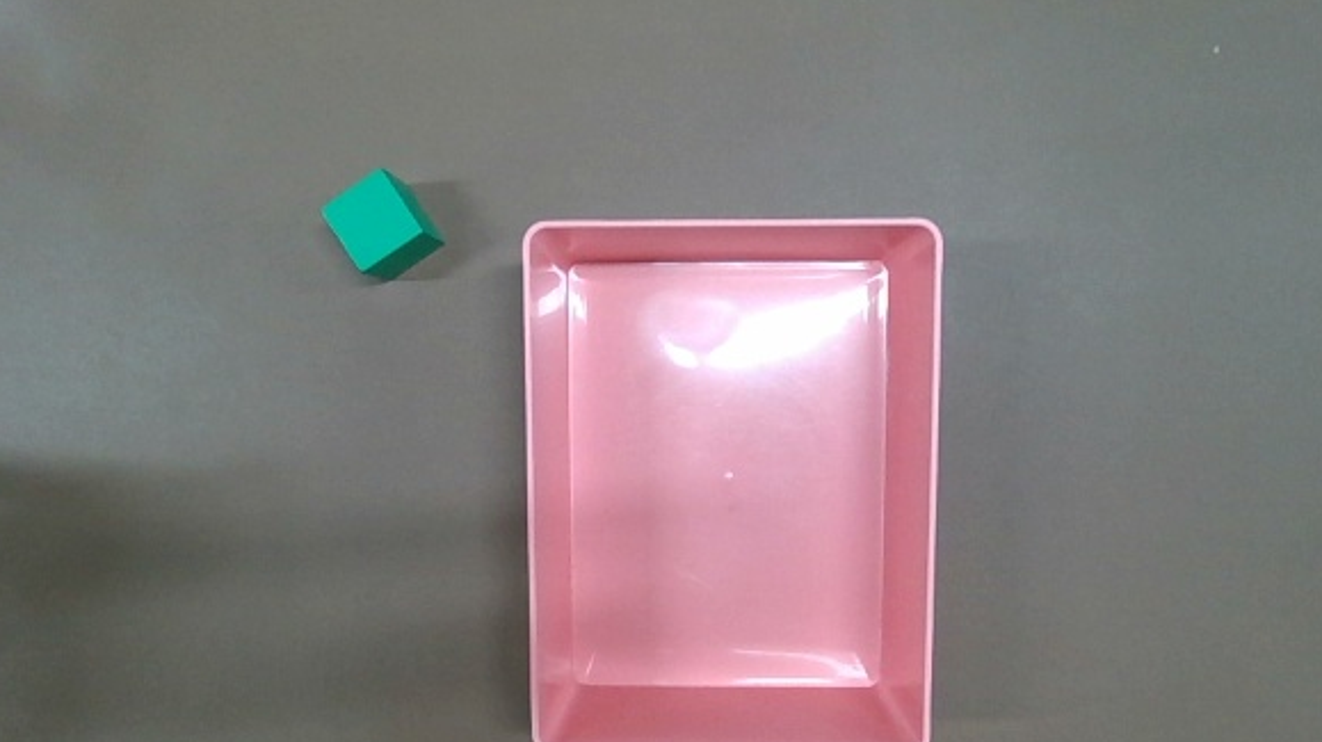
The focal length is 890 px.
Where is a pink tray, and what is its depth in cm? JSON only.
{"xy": [912, 485], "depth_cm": 55.1}
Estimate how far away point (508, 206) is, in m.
0.604
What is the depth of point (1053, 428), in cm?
60.6
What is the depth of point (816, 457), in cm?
61.3
